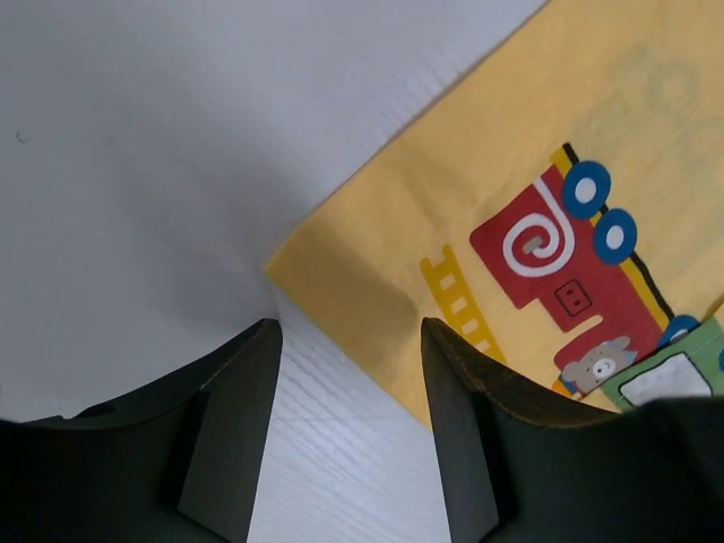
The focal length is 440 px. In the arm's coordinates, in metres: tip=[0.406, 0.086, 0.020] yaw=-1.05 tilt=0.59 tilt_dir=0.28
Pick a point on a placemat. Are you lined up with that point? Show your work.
Placemat: at (453, 204)
Going straight down, the gripper lands at: (345, 319)
Error right in the image ≈ 0.036 m
Error up in the image ≈ 0.039 m
Image right, in the arm's axes = (cos(yaw), sin(yaw)) = (cos(-1.05), sin(-1.05)) = (0.498, -0.867)
Image up, in the arm's axes = (-sin(yaw), cos(yaw)) = (0.867, 0.498)
Move = error right · image right + error up · image up = 0.036 · (0.498, -0.867) + 0.039 · (0.867, 0.498) = (0.052, -0.012) m
Target = tip + move = (0.406, 0.086) + (0.052, -0.012) = (0.458, 0.074) m
Length of the move = √(0.052² + (-0.012)²) = 0.053 m
Lined up (within 0.02 m)? 0.053 ≥ 0.02, so no
